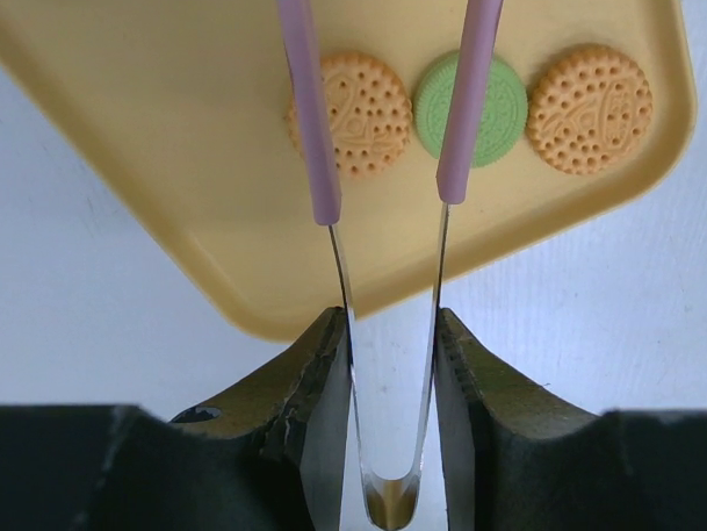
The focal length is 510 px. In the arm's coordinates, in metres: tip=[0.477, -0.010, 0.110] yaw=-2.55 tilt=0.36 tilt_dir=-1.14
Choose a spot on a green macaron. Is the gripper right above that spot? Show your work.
Green macaron: at (506, 101)
Going straight down, the gripper lands at: (385, 202)
Gap right in the image: about 0.047 m
Gap up in the image: about 0.045 m
Image right, in the arm's axes = (cos(yaw), sin(yaw)) = (cos(-2.55), sin(-2.55)) = (-0.830, -0.558)
Image up, in the arm's axes = (-sin(yaw), cos(yaw)) = (0.558, -0.830)
Move = gap right * image right + gap up * image up = 0.047 * (-0.830, -0.558) + 0.045 * (0.558, -0.830) = (-0.014, -0.064) m
New position = tip + move = (0.477, -0.010) + (-0.014, -0.064) = (0.463, -0.074) m
Distance to move = sqrt((-0.014)^2 + (-0.064)^2) = 0.066 m
Lined up (within 0.02 m)? 0.066 >= 0.02, so no
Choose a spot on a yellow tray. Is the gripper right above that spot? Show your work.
Yellow tray: at (141, 54)
Going straight down, the gripper lands at: (385, 202)
Gap right in the image: about -0.090 m
Gap up in the image: about 0.063 m
Image right, in the arm's axes = (cos(yaw), sin(yaw)) = (cos(-2.55), sin(-2.55)) = (-0.830, -0.558)
Image up, in the arm's axes = (-sin(yaw), cos(yaw)) = (0.558, -0.830)
Move = gap right * image right + gap up * image up = -0.090 * (-0.830, -0.558) + 0.063 * (0.558, -0.830) = (0.110, -0.002) m
New position = tip + move = (0.477, -0.010) + (0.110, -0.002) = (0.587, -0.012) m
Distance to move = sqrt(0.110^2 + (-0.002)^2) = 0.110 m
Lined up (within 0.02 m)? 0.110 >= 0.02, so no
